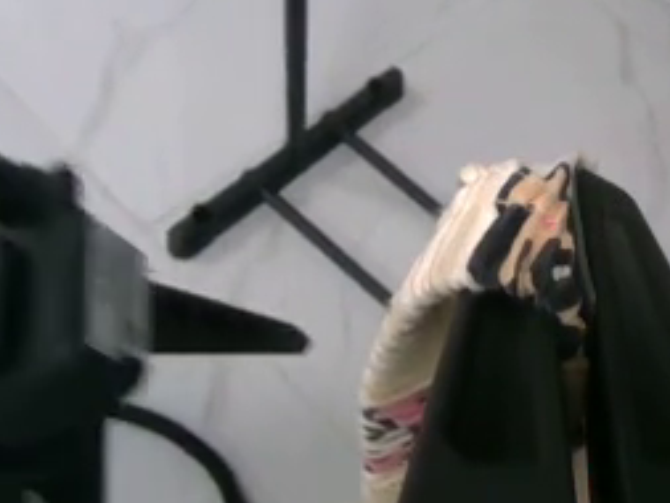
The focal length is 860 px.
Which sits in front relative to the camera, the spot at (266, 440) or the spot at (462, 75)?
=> the spot at (266, 440)
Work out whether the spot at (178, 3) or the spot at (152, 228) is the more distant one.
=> the spot at (178, 3)
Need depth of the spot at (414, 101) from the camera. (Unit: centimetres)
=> around 123cm
